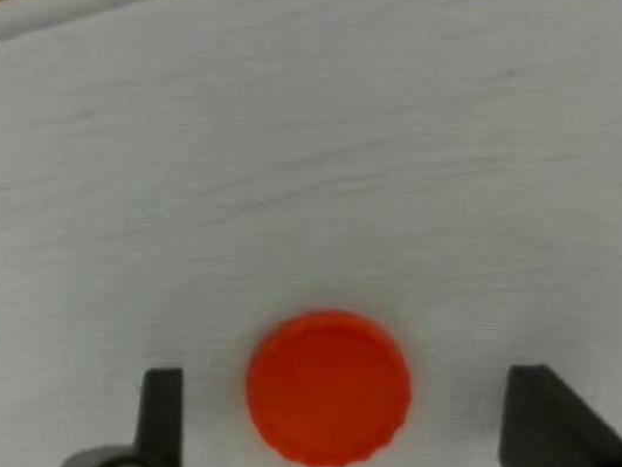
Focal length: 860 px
straight-line distance the point at (19, 151) to the orange chip near (327, 389)	7.5 cm
depth at the orange chip near (327, 389)	17.1 cm
viewer distance to the point at (150, 255)	16.4 cm
the point at (19, 151) depth (from camera)	15.7 cm
straight-line distance the point at (283, 453) to the point at (352, 255)	4.3 cm
estimated depth of the point at (140, 420)	13.7 cm
distance camera to the point at (352, 255)	16.9 cm
lens-to-point at (283, 453) distance	17.2 cm
